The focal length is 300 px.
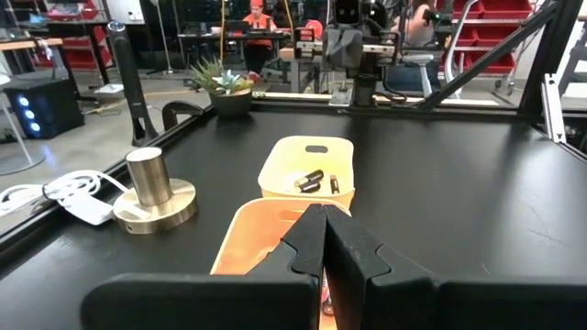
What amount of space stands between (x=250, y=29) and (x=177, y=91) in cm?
136.6

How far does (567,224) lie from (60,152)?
130.36 inches

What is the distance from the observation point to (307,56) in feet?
1.774

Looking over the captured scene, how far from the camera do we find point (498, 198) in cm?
39.6

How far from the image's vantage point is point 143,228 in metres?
0.336

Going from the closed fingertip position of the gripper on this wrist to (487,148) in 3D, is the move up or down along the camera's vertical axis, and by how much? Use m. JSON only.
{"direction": "up", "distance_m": 0.054}

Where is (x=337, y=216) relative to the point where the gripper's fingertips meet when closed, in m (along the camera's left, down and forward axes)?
(-0.003, -0.004, -0.017)

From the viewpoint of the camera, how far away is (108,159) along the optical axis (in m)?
2.479

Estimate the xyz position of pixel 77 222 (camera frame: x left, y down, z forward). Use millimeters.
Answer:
(268, 66, 360)

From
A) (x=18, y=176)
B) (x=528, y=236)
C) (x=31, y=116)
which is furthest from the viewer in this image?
(x=31, y=116)

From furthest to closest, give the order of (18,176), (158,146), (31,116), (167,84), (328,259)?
(167,84), (31,116), (18,176), (158,146), (328,259)

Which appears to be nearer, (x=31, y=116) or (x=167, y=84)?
(x=31, y=116)

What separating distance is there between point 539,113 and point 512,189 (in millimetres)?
371

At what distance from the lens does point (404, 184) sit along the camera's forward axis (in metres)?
0.432

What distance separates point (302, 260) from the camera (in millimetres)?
65

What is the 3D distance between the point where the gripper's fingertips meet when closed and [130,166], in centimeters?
30.0

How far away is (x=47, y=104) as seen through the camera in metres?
2.841

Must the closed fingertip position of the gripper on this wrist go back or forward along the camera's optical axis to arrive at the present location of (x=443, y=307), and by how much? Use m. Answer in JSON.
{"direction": "back", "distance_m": 0.074}

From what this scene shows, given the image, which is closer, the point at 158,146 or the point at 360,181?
the point at 360,181

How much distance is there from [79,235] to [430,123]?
2.186ft

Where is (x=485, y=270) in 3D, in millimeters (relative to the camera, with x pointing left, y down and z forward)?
(-180, 98, 281)

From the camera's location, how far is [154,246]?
1.057 ft

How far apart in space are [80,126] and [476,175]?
381.6 cm

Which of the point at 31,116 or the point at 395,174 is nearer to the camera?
the point at 395,174

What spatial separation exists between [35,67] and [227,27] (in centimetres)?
229.8

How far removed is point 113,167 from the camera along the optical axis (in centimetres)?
45.1

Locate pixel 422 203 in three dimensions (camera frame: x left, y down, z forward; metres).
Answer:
(-0.164, 0.047, 0.387)
